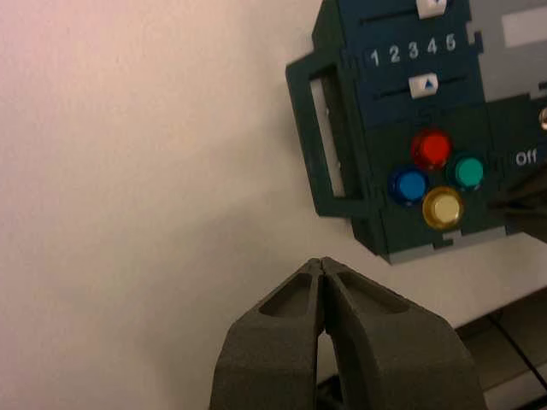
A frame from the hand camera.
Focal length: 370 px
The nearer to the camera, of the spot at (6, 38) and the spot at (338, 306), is the spot at (338, 306).
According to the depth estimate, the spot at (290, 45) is 36 cm from the camera.
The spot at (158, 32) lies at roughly 36 cm from the camera.
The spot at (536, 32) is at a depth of 28 cm.
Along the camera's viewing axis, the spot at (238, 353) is 6 cm out.
